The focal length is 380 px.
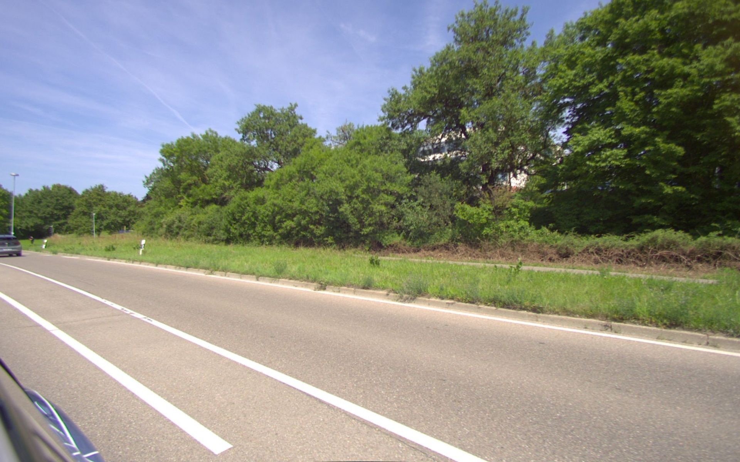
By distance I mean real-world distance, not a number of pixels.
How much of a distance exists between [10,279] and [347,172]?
1330 centimetres

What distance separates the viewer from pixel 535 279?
7929mm

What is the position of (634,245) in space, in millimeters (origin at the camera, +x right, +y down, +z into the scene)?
(7814, 429, 11093)

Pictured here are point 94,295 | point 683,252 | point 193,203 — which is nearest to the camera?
point 94,295

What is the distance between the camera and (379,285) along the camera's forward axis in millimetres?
8610

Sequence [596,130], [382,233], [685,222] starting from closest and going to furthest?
[596,130] < [685,222] < [382,233]

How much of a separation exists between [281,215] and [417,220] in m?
8.47

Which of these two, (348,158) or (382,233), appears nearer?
(382,233)

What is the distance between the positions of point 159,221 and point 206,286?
35.3 m

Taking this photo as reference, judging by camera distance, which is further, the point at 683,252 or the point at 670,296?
the point at 683,252

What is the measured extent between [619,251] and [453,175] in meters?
9.61

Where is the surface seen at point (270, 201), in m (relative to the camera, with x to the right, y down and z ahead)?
(-5.46, -1.58, 22.37)

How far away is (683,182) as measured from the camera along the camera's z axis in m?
12.5

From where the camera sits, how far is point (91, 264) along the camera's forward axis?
2045 cm

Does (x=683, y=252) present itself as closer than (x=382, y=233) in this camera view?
Yes

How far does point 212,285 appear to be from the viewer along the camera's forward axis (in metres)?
11.0

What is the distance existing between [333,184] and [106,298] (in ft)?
35.4

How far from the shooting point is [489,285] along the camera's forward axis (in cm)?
750

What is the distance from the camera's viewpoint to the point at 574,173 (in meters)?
13.1

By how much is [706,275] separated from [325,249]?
1429 cm

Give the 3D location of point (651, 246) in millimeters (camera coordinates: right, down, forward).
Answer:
(7927, 456, 10593)

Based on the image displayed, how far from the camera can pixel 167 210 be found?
40.7 meters

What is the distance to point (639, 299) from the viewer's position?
17.2 ft
